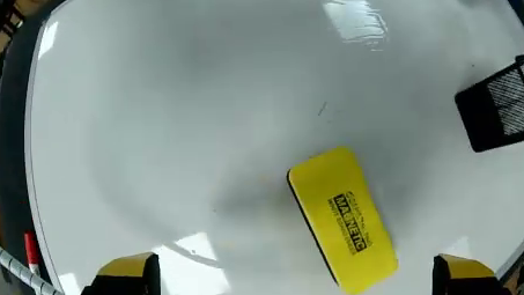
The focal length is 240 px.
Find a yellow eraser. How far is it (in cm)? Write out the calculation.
Pixel: (327, 183)
Opposite edges: (313, 235), (375, 207)
Size in the image = √((375 − 313)² + (235 − 207)²) = 68 px
True size ≈ 4.9 cm
Distance from the camera = focal length × true size / size in the image = 240 × 4.9 / 68 = 17.3 cm
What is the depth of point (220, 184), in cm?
18.4
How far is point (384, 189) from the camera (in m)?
0.200
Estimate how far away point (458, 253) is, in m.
0.199
